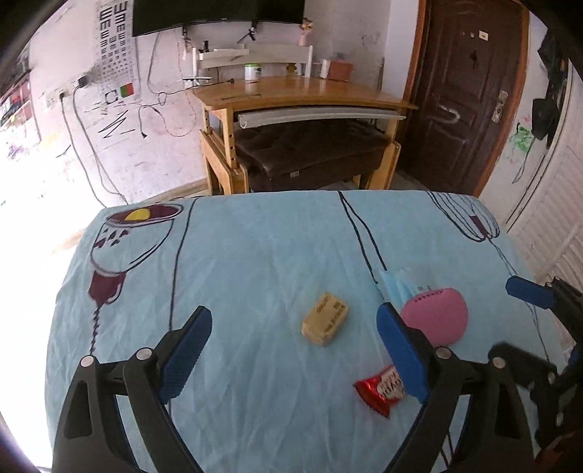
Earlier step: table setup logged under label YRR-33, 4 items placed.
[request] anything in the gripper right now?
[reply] No, the black fingers look open with nothing held between them.
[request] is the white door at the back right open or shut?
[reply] The door at the back right is dark brown, not white, and it looks shut.
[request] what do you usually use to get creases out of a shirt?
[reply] An iron
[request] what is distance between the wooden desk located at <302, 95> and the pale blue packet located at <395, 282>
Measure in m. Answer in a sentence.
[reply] Measured point to point, the wooden desk located at <302, 95> and the pale blue packet located at <395, 282> are 0.821 metres apart.
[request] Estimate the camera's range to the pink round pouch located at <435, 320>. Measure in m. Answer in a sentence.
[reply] The z-distance from the camera to the pink round pouch located at <435, 320> is 0.125 metres.
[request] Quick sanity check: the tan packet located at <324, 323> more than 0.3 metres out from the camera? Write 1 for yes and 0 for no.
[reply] 0
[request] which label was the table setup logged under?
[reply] YRR-33
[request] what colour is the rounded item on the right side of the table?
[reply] The rounded item is pink.
